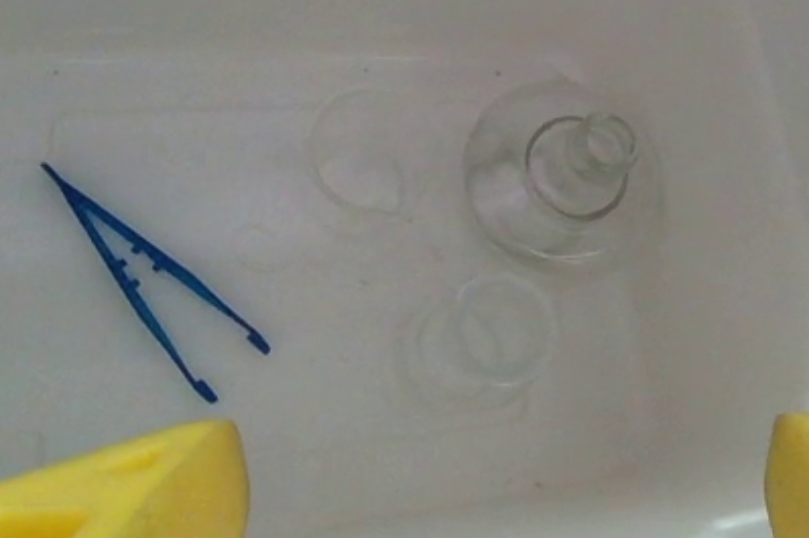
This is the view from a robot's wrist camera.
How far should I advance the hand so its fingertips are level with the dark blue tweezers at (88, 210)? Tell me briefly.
About 18.9 cm, forward only.

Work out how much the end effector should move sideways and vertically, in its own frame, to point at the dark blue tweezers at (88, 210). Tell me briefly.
Move 15.3 cm left and 7.5 cm down.

